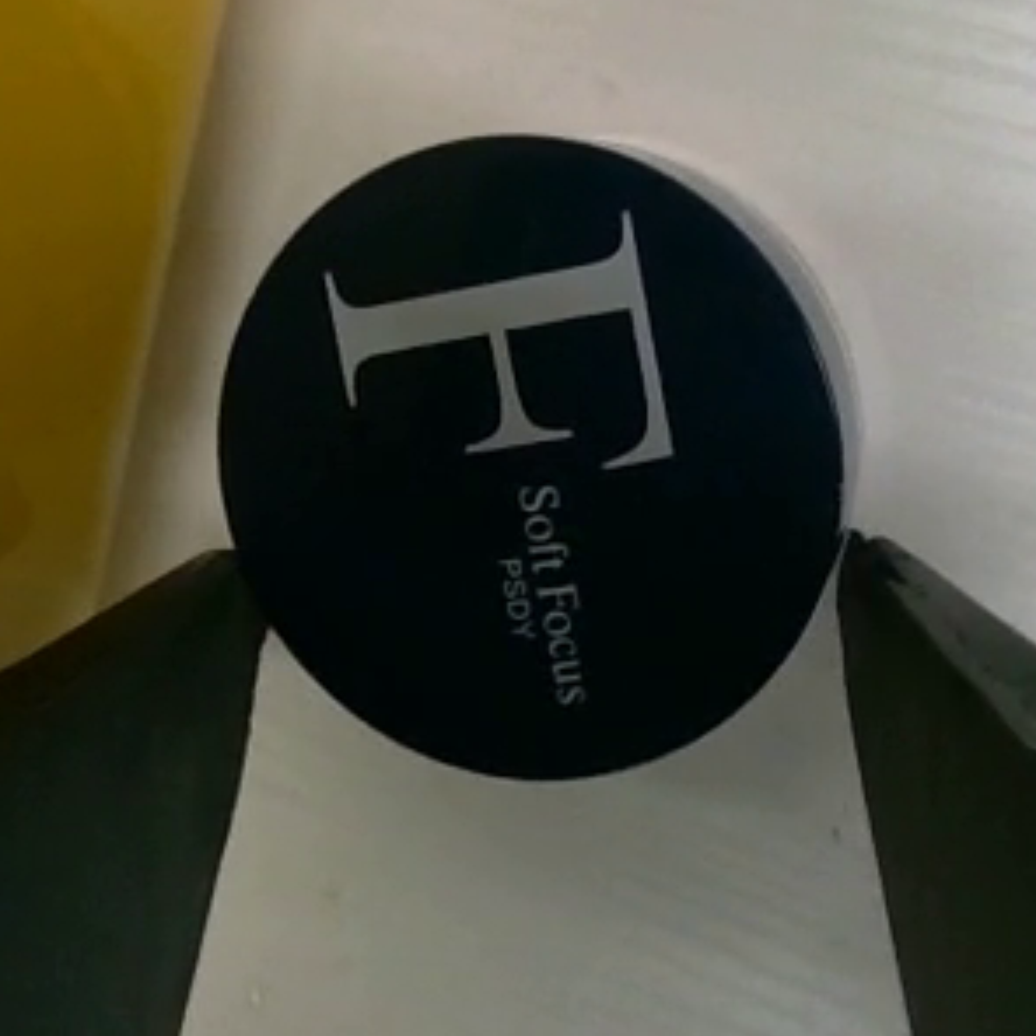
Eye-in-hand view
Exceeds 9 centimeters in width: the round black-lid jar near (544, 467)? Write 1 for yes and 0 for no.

0

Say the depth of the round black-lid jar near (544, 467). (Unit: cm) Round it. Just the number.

13

